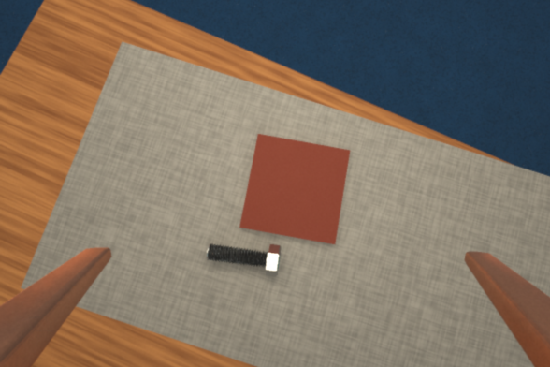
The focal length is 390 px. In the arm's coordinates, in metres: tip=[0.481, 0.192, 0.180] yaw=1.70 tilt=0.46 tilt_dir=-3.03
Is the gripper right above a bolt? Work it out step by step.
Bolt: at (247, 256)
Spot straight below the gripper: (289, 226)
Error right in the picture ≈ -0.039 m
Error up in the picture ≈ -0.027 m
Picture right, in the arm's axes = (cos(yaw), sin(yaw)) = (cos(1.70), sin(1.70)) = (-0.129, 0.992)
Picture up, in the arm's axes = (-sin(yaw), cos(yaw)) = (-0.992, -0.129)
Move = error right × picture right + error up × picture up = -0.039 × (-0.129, 0.992) + (-0.027) × (-0.992, -0.129) = (0.032, -0.035) m
Goal = tip + move = (0.481, 0.192) + (0.032, -0.035) = (0.513, 0.157) m
Length of the move = √(0.032² + (-0.035)²) = 0.047 m
Lined up (within 0.02 m)? 0.047 ≥ 0.02, so no
